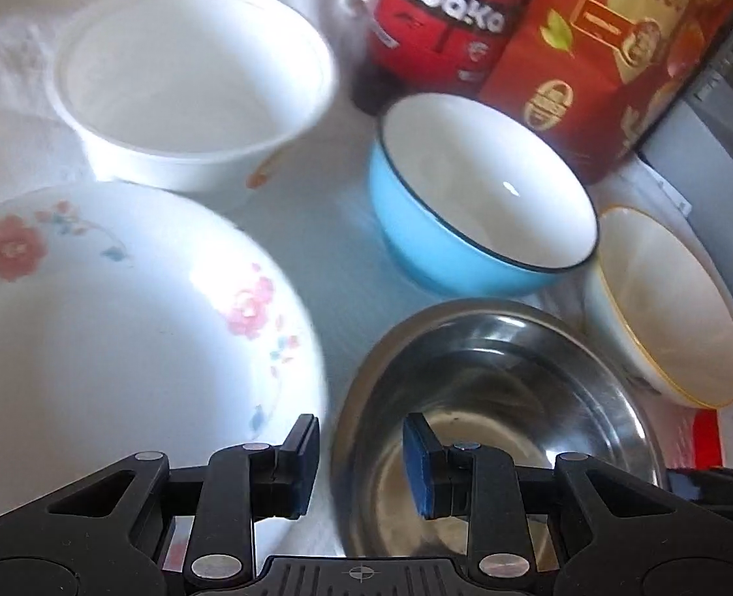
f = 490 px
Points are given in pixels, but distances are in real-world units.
est. distance point [513, 314] to point [501, 532] ... 14.2 cm
Euclidean point [296, 50]–point [141, 40] ... 9.0 cm
point-to-point distance point [315, 42]–point [514, 512] ... 24.2 cm
farther from viewpoint point [315, 42] vs point [514, 512] ... point [315, 42]
measured depth of point [296, 50] ... 23.9 cm
